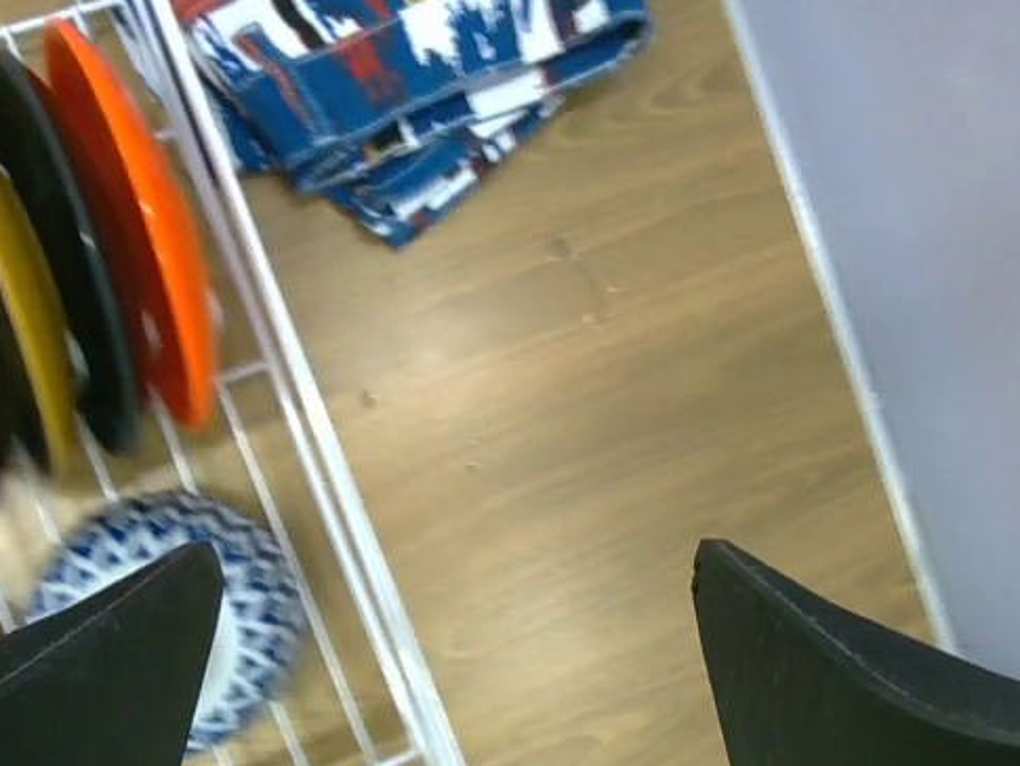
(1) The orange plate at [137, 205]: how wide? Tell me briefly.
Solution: Width-wise, the orange plate at [137, 205] comes in at 2.7 centimeters.
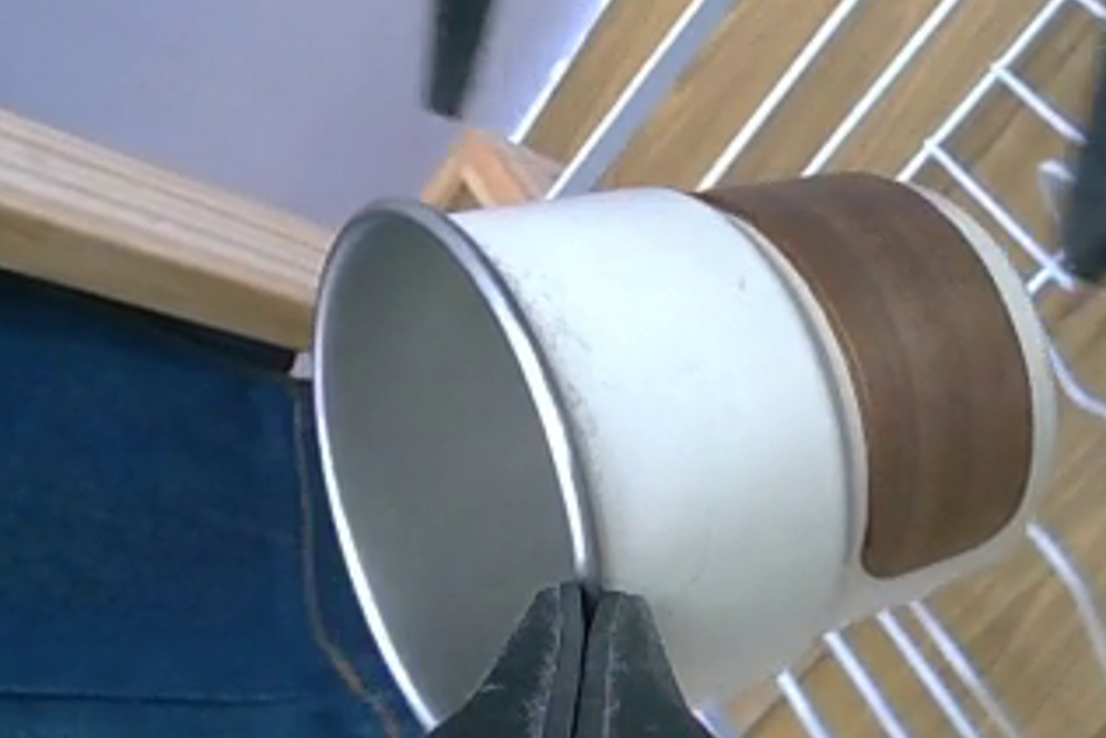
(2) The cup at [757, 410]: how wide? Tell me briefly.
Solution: Width-wise, the cup at [757, 410] comes in at 6.4 centimeters.
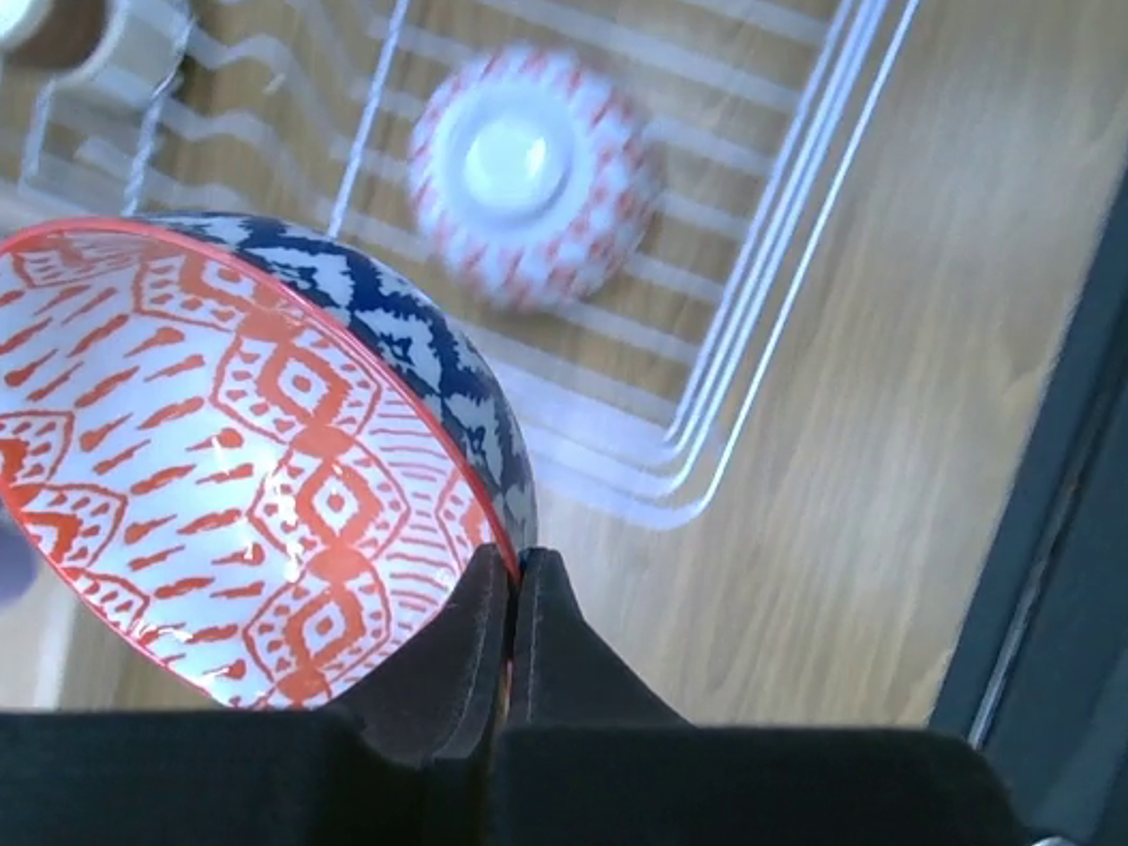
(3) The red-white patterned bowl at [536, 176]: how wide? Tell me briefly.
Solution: Width-wise, the red-white patterned bowl at [536, 176] comes in at 10.1 centimeters.
